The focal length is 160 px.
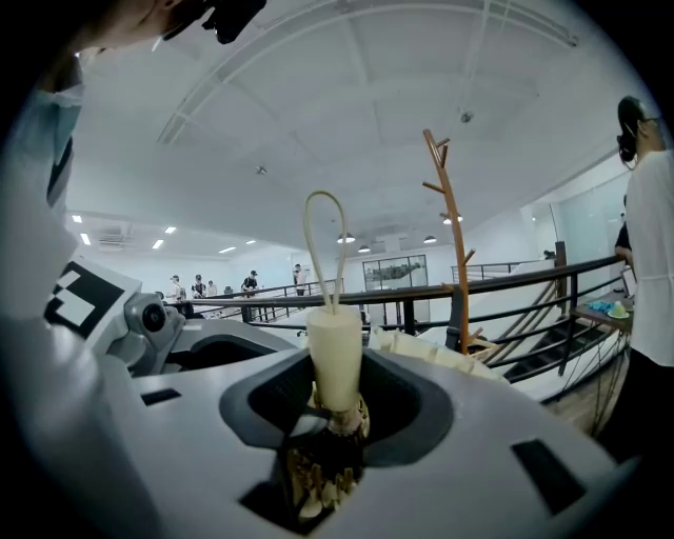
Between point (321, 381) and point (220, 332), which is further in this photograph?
point (220, 332)

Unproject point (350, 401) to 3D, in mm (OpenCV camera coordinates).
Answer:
(7, 93, 94)

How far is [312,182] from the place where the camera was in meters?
3.464

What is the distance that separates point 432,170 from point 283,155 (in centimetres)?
332.1

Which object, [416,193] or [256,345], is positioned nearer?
[256,345]

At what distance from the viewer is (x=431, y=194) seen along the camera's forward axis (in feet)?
12.874

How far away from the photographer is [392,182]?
3.687 metres

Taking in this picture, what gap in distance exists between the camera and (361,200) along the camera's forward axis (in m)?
4.419

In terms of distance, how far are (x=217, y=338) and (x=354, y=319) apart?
10.6cm

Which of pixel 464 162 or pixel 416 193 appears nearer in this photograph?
pixel 464 162

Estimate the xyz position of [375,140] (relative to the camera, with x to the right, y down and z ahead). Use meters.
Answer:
(0.677, -2.475, 2.476)

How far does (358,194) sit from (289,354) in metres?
4.630

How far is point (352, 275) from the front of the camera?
6518 millimetres

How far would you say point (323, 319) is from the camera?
0.088m

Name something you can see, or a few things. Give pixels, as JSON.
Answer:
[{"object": "umbrella", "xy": [329, 441]}]

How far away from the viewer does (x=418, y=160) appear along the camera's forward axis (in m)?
2.878

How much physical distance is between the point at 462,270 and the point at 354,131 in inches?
119.79

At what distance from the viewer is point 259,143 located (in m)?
2.097
